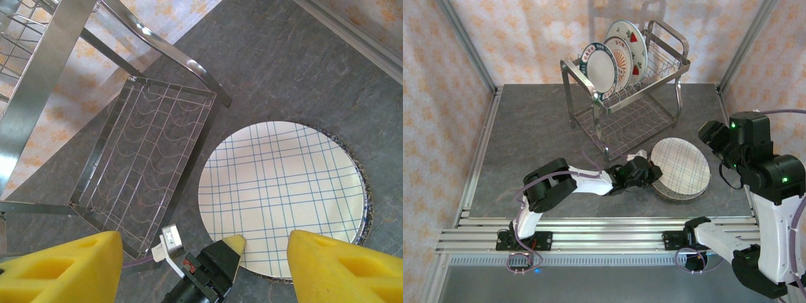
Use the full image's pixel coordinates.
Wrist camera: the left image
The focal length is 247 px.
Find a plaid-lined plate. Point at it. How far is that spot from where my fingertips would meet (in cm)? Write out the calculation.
Where the fingertips would meet: pixel (204, 242), depth ≈ 9.3 cm
Plaid-lined plate: pixel (283, 189), depth ≈ 43.4 cm
Ahead = object depth - fingertip depth = 43.4 - 9.3 = 34.1 cm
Right of the fingertips ≈ 14.0 cm
Down from the fingertips ≈ 3.6 cm
Straight-line distance = √(ahead² + right² + down²) = √(34.1² + 14.0² + 3.6²) = 37.0 cm
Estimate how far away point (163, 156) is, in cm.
56.3
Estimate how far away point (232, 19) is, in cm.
61.5
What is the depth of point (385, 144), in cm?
39.6
